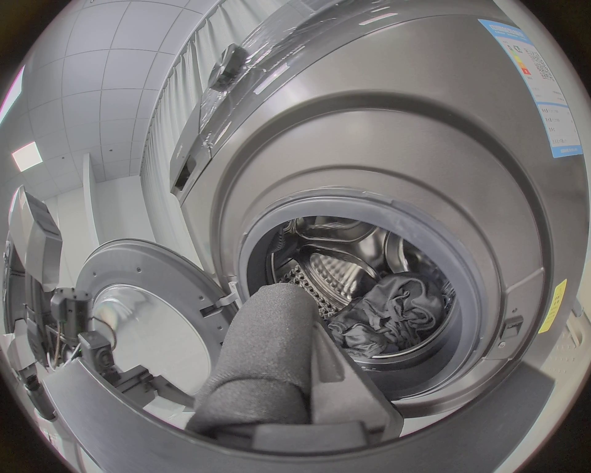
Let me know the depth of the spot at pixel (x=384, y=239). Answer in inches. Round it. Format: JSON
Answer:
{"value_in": 14}
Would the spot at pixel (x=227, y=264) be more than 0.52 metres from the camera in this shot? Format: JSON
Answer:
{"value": false}
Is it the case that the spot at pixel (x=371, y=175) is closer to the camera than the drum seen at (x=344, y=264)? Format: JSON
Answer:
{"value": true}
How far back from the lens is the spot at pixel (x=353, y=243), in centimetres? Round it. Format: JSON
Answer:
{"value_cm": 42}
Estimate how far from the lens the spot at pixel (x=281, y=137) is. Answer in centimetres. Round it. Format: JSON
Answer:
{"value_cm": 13}
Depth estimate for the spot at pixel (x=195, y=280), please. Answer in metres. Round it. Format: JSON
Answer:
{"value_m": 0.25}
